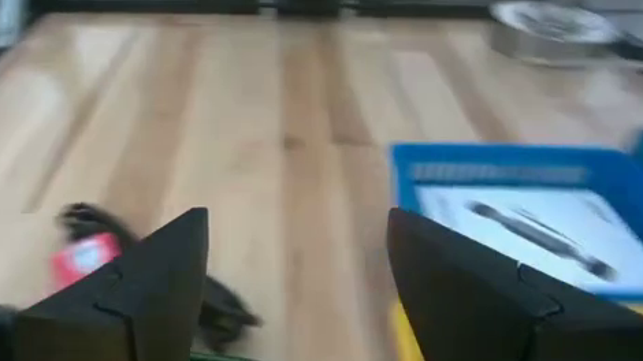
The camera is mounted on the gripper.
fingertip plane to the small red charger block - 10 cm
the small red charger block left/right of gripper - left
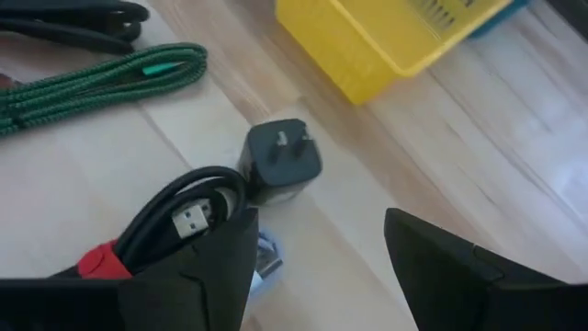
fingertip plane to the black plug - 4 cm
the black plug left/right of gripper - left
